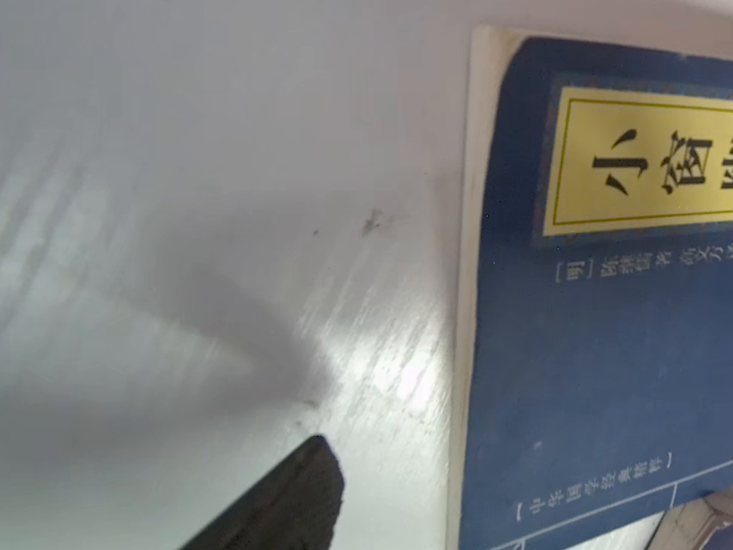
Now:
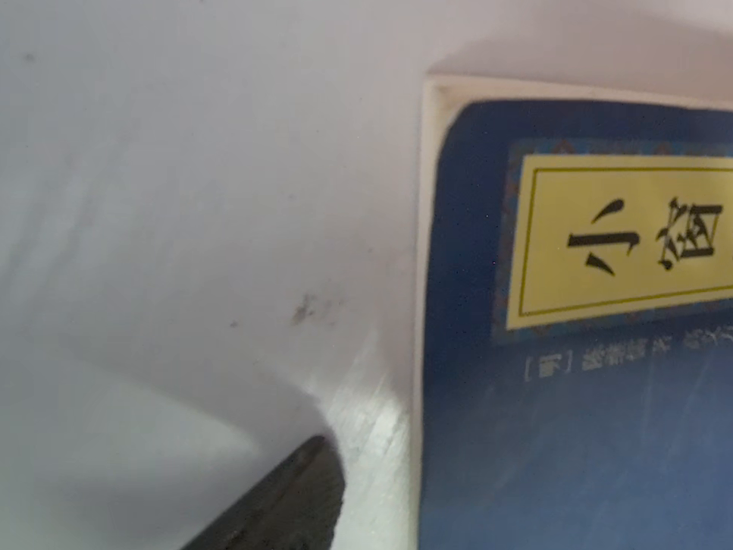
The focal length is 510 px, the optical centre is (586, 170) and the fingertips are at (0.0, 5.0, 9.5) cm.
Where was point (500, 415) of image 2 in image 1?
[535, 312]
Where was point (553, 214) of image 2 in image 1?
[582, 138]
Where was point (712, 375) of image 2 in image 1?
[702, 290]
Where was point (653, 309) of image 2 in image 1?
[657, 227]
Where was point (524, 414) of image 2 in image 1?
[554, 313]
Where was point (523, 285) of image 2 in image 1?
[557, 198]
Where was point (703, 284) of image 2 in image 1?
[697, 208]
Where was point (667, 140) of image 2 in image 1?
[671, 81]
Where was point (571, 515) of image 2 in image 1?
[586, 403]
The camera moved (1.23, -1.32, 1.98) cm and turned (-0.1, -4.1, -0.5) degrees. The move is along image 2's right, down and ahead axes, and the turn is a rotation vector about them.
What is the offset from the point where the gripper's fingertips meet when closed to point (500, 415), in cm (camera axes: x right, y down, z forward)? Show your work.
In image 1: (535, 312)
Lens distortion: small
Corrected for the turn = (535, 312) rotated by (0.1, 4.1, 0.5) degrees = (570, 310)
Parallax in y = 310 - 415 = -105 px
Pixels from centre = 310 - 170 = 140 px
Depth = (focal length · move down - pixels from centre · move ahead) / parallax = (510 · (-1.32) - 140 · 1.98) / (-105) = (-673.2 - 277.2) / (-105) = -950.4 / (-105) = 9.1 cm
Right of the camera ≈ -1.5 cm
Down from the camera ≈ 4.1 cm
From the fingertips = (right, down, depth) - fingertips = (-1.5, 4.1, 9.1) - (0.0, 5.0, 9.5) = (-1.5, -0.9, -0.4) cm
Is that point where the fingertips would close? maybe
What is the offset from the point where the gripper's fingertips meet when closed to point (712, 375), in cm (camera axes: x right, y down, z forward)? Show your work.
In image 1: (702, 290)
Lens distortion: small
Corrected for the turn = (702, 290) rotated by (0.1, 4.1, 0.5) degrees = (740, 293)
Parallax in y = 293 - 375 = -82 px
Pixels from centre = 293 - 170 = 123 px
Depth = (focal length · move down - pixels from centre · move ahead) / parallax = (510 · (-1.32) - 123 · 1.98) / (-82) = (-673.2 - 243.54) / (-82) = -916.74 / (-82) = 11.2 cm
Right of the camera ≈ 2.8 cm
Down from the camera ≈ 4.2 cm
From the fingertips = (right, down, depth) - fingertips = (2.8, 4.2, 11.2) - (0.0, 5.0, 9.5) = (2.8, -0.8, 1.7) cm
Is that point where the fingertips would close? no
